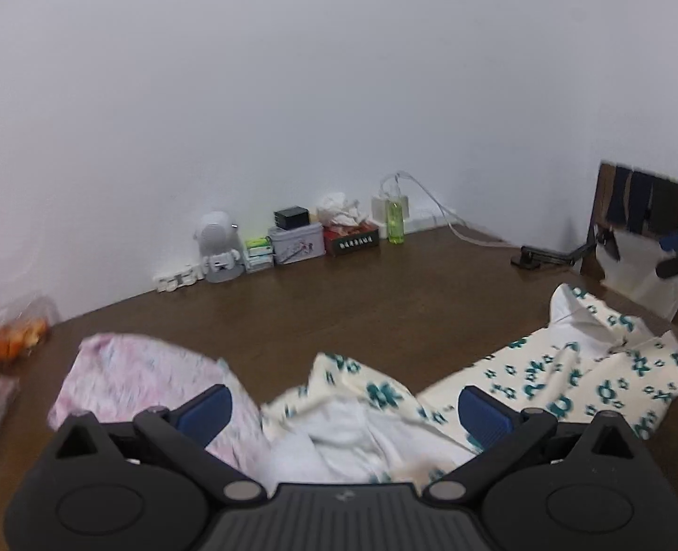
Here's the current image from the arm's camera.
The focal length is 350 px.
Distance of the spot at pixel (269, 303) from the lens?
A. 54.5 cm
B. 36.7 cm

A.

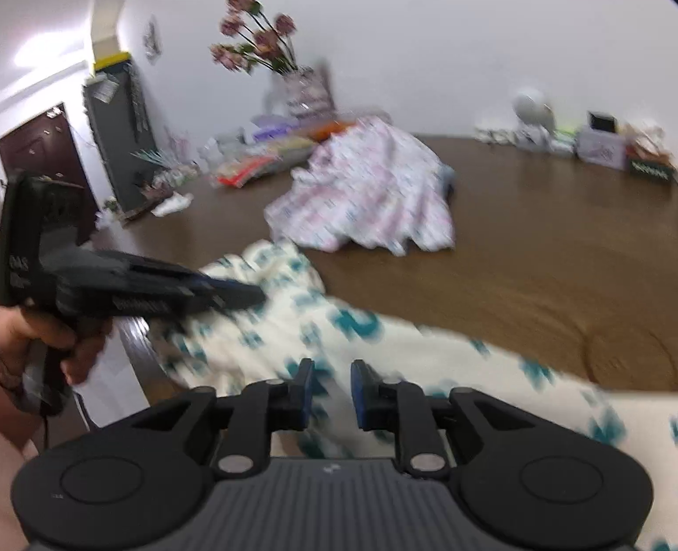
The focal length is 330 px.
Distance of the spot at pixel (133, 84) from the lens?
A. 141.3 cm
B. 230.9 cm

B.

